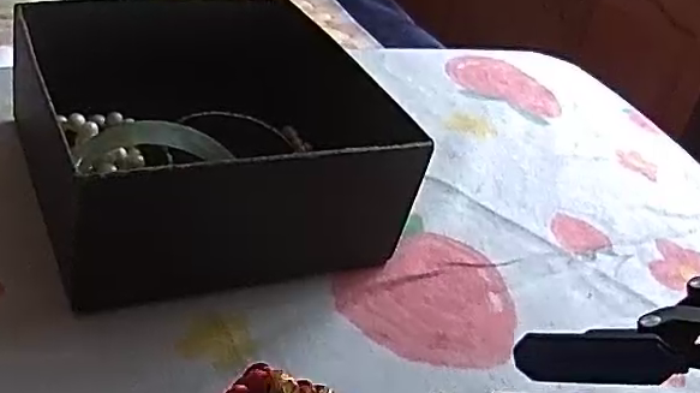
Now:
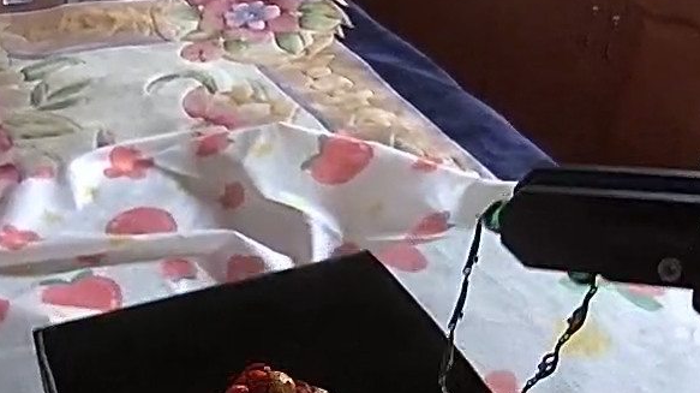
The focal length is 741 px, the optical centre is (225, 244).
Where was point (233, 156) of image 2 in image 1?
hidden
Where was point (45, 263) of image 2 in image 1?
hidden
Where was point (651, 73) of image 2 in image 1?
[603, 38]
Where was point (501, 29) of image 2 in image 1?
out of view
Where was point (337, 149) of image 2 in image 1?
hidden
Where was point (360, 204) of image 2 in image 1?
hidden
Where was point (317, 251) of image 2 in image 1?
hidden
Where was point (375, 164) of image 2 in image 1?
hidden
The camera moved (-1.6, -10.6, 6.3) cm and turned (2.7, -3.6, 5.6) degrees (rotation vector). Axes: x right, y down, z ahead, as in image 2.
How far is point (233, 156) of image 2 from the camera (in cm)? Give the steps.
Same point in image 1: hidden, so can't triangulate
Estimated depth ≈ 89.4 cm
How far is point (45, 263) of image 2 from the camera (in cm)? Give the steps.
Same point in image 1: hidden, so can't triangulate
Estimated depth ≈ 75.0 cm
